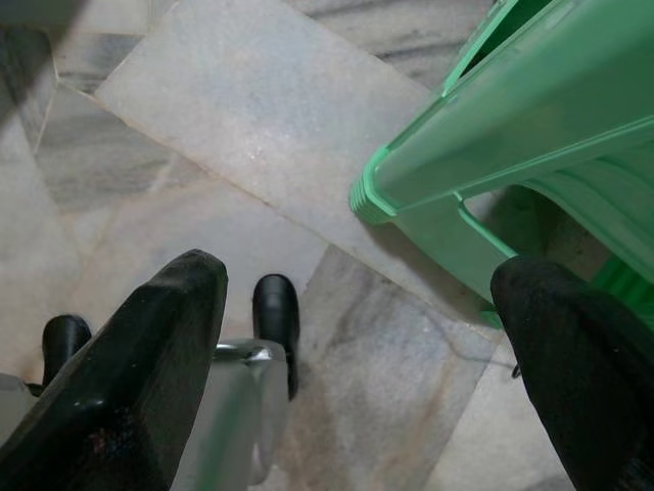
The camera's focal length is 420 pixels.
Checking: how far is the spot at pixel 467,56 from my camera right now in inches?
Around 13.8 inches.

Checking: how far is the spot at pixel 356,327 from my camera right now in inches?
Around 25.5 inches.

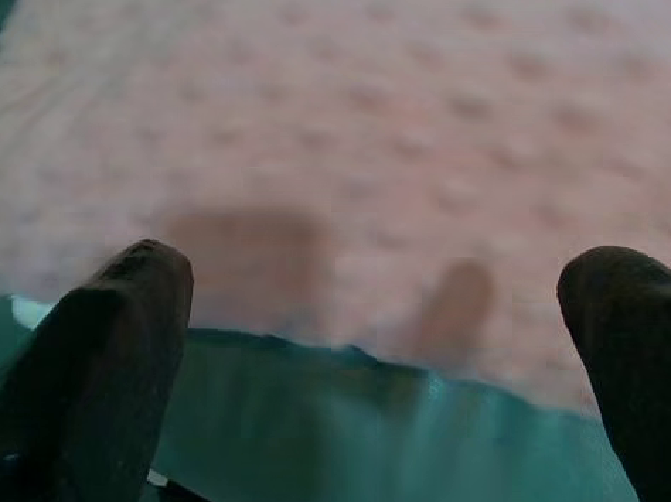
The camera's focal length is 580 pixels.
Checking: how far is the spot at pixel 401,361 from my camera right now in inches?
Around 6.3 inches.

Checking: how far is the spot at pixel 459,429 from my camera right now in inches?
Around 6.8 inches.

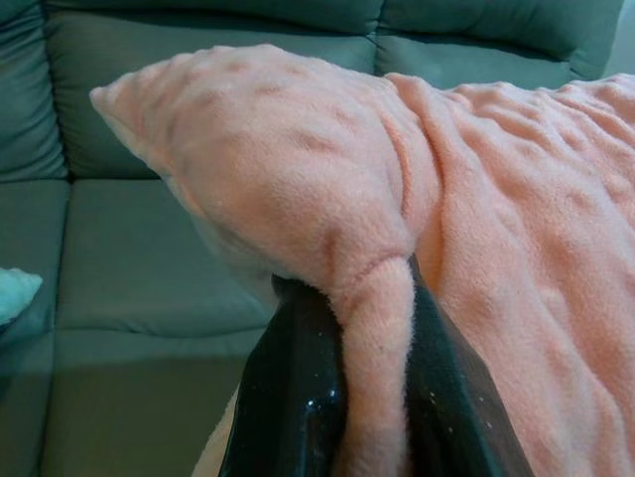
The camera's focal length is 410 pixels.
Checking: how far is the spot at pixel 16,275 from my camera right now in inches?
Around 16.9 inches.

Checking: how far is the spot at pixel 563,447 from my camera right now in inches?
Around 3.1 inches.

